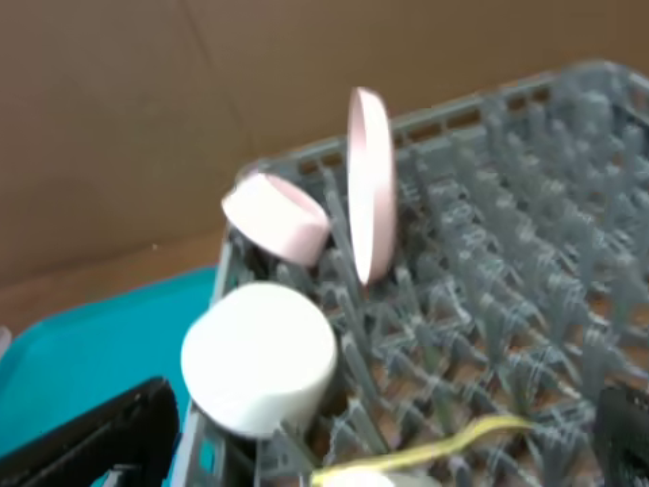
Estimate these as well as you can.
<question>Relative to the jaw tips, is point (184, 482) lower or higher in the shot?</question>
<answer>lower</answer>
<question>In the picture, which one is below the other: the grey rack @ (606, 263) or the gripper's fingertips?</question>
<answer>the gripper's fingertips</answer>
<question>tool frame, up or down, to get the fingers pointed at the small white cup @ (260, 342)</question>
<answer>down</answer>
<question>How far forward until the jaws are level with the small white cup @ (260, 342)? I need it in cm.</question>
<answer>around 18.6 centimetres</answer>
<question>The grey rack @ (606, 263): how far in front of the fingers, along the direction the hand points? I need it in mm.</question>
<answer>around 292 millimetres</answer>
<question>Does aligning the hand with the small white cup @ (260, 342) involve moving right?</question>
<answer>no</answer>
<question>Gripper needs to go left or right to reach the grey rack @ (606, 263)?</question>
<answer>right</answer>
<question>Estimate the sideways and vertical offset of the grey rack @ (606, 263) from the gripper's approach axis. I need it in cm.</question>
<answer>right by 20.5 centimetres and down by 11.6 centimetres</answer>
